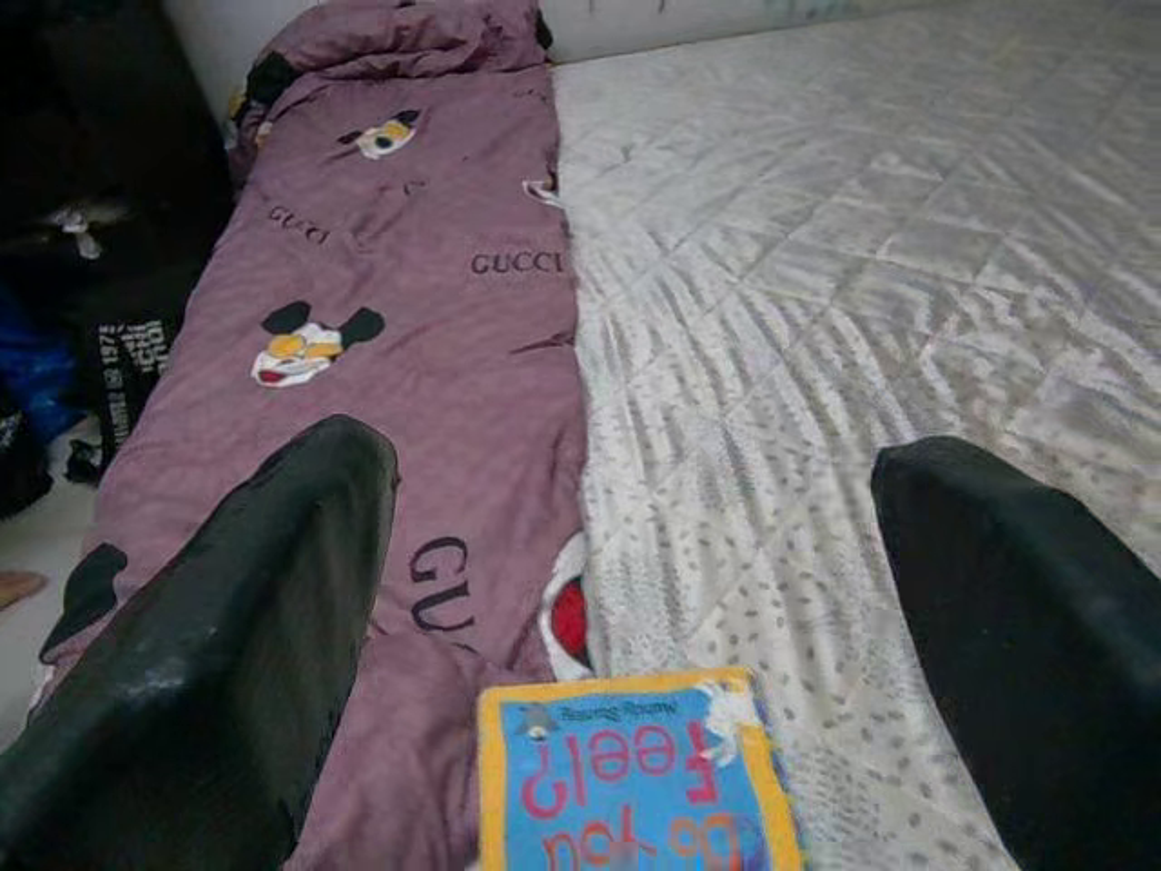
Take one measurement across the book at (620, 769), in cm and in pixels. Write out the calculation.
Physical span ≈ 16.6 cm
Opposite edges: (479, 769), (780, 769)
Span in the image = 780 - 479 = 301 px
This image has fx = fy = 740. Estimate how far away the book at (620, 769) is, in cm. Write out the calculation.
Depth = focal length × physical span / span in the image = 740 × 16.6 / 301 = 40.8 cm
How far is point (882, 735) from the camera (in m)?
0.418
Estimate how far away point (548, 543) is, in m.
0.511
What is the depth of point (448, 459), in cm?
59.5
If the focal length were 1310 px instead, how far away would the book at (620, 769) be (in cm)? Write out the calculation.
Depth = focal length × physical span / span in the image = 1310 × 16.6 / 301 = 72.2 cm
